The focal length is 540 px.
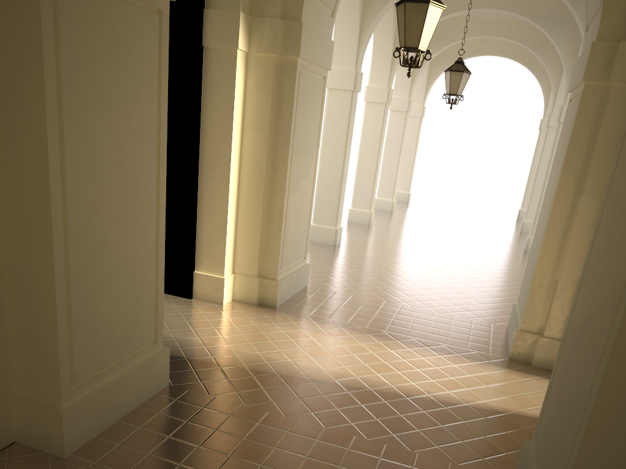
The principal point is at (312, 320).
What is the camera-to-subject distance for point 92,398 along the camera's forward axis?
449cm

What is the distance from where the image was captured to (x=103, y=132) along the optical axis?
401cm

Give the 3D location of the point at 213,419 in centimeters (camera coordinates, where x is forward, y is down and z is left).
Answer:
(512, 95, 96)

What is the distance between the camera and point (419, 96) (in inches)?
875

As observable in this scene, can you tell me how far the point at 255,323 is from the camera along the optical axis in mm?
7616

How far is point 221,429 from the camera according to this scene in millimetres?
4963

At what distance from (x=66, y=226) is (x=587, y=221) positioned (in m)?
5.87

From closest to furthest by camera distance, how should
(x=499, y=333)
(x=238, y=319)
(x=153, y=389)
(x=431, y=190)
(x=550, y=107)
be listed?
(x=153, y=389)
(x=238, y=319)
(x=499, y=333)
(x=550, y=107)
(x=431, y=190)

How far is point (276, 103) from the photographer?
750 cm

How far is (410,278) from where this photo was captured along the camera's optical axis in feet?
36.4

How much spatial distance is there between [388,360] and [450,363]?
855 mm

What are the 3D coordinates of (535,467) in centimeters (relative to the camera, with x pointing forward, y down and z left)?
(411, 114, -171)

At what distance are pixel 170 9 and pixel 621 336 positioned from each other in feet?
22.7

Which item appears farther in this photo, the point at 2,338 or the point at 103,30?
the point at 2,338

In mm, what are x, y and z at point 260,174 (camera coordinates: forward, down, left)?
(7768, -2113, 758)

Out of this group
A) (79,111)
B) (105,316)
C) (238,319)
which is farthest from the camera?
(238,319)

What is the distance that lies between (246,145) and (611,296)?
5.87m

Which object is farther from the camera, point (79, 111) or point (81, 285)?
point (81, 285)

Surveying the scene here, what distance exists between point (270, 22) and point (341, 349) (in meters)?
4.43

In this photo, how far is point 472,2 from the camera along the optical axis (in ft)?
46.4

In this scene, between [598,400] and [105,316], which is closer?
[598,400]

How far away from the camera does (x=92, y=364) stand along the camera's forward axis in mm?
4470

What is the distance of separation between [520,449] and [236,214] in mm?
5117
